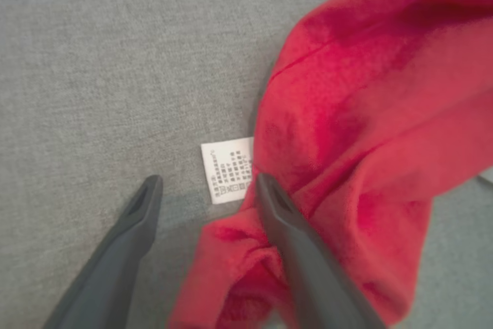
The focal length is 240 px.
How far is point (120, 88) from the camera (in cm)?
10.0
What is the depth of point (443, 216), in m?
0.13
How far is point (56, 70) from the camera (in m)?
0.10
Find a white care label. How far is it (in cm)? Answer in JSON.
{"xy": [228, 169], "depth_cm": 10.2}
